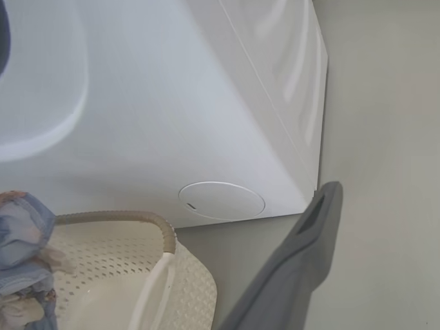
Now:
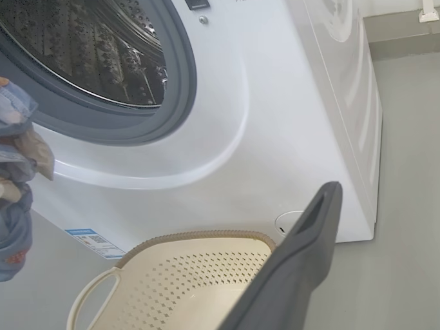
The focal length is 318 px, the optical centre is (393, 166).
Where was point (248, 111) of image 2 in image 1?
[88, 40]
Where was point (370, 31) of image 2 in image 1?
out of view
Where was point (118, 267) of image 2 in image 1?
out of view
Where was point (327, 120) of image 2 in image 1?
[213, 51]
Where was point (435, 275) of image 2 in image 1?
[387, 251]
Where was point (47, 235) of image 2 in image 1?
out of view
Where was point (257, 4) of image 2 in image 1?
out of view
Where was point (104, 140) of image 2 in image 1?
out of view
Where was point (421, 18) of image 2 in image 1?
out of view
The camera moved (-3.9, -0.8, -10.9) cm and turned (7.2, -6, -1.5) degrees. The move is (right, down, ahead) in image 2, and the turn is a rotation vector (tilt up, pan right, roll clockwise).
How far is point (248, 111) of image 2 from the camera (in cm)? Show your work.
In image 1: (88, 40)
Lens distortion: too large to triangulate
Depth ~ 39.7 cm
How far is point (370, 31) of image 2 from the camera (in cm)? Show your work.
In image 1: out of view, so can't triangulate
Depth ~ 118.5 cm
